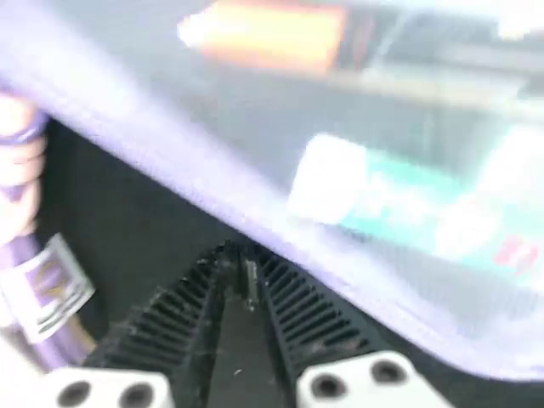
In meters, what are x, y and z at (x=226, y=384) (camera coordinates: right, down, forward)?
(-0.019, 0.086, 0.180)

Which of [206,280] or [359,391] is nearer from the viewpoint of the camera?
[359,391]

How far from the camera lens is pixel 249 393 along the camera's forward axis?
180mm

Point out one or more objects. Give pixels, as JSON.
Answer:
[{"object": "stationery", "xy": [272, 33]}, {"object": "pouch", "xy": [212, 118]}]

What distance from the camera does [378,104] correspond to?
0.11 meters

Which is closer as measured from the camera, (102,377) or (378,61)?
(102,377)

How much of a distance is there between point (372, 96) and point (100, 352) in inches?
3.75

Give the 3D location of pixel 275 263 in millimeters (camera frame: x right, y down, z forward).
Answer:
(3, 19, 119)

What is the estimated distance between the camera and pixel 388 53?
104 millimetres

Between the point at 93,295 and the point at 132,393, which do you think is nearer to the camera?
the point at 132,393

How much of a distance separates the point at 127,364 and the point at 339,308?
2.01 inches

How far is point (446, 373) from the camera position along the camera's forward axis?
0.517 feet

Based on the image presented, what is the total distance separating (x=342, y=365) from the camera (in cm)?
8.1

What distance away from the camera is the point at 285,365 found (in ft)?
0.28

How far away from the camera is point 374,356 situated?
82mm

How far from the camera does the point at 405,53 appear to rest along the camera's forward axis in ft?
0.34

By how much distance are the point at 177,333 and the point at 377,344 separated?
46 mm

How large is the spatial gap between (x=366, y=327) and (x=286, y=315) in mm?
20
